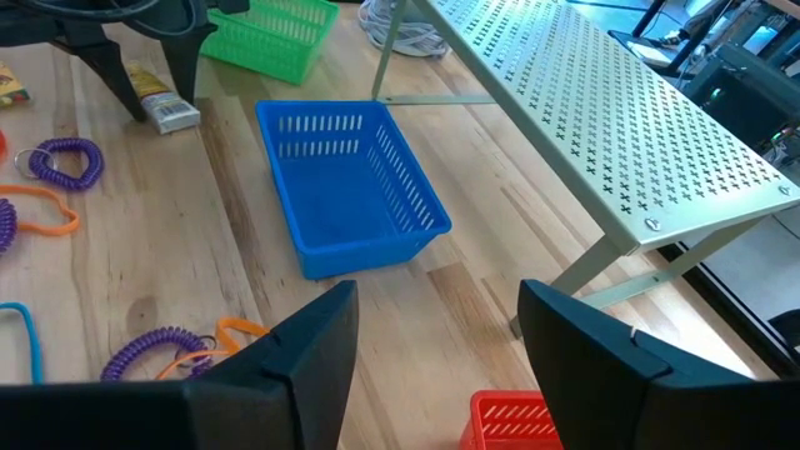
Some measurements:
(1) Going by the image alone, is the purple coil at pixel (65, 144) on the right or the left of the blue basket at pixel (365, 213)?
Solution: left
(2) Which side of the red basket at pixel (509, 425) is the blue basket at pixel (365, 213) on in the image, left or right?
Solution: left
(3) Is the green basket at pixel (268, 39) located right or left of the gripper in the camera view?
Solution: left
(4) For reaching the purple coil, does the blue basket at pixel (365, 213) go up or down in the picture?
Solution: up
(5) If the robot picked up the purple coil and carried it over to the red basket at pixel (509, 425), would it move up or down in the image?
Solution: down
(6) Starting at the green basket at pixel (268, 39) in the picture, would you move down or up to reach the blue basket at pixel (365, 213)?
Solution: down
